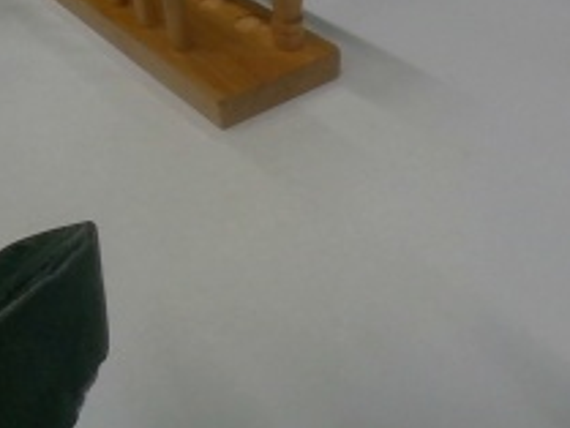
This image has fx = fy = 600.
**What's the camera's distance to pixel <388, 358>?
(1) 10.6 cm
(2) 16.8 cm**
2

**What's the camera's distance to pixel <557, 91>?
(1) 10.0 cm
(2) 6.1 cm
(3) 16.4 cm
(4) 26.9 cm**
4

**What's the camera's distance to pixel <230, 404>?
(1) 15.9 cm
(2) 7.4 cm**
1

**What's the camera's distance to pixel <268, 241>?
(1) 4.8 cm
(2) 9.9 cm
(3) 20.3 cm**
3

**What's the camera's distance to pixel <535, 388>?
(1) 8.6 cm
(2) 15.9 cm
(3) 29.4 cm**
2

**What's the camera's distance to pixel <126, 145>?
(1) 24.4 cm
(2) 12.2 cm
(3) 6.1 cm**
1

